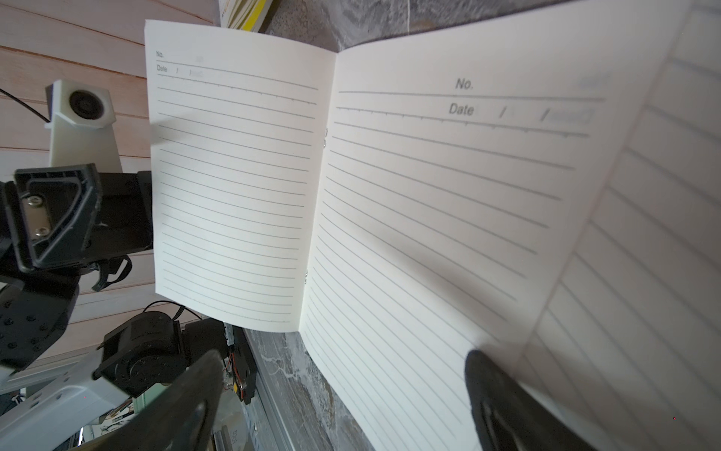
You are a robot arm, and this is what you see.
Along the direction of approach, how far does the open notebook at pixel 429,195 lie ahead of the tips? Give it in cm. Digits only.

4.2

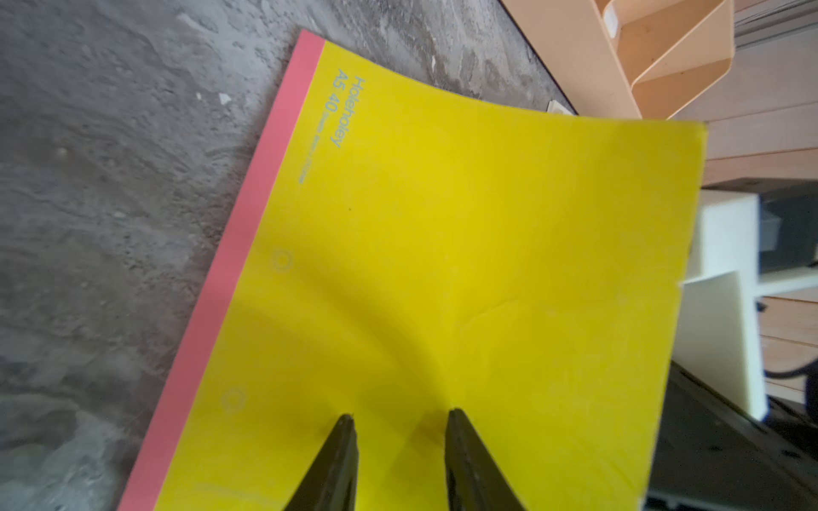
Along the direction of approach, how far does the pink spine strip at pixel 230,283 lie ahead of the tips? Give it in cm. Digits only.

2.7

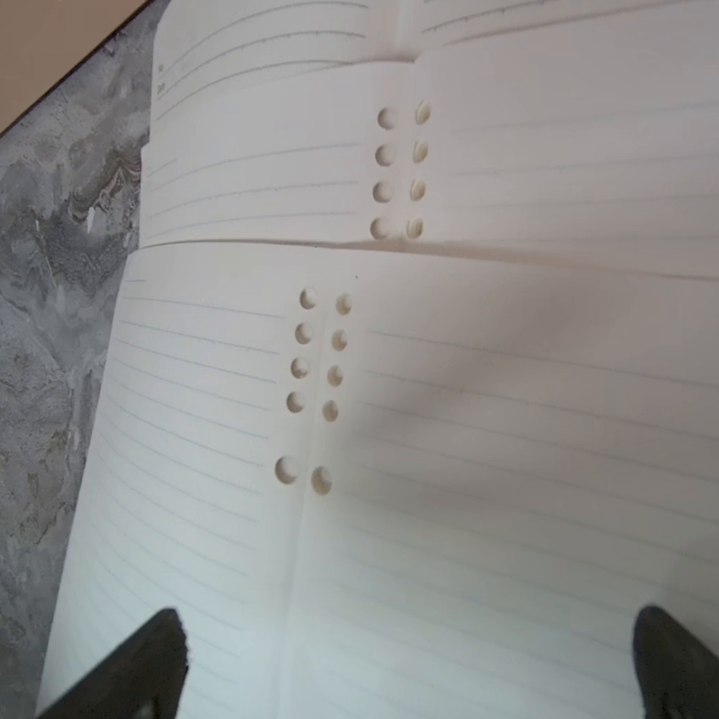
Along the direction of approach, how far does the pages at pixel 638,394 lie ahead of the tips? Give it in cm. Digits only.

3.4

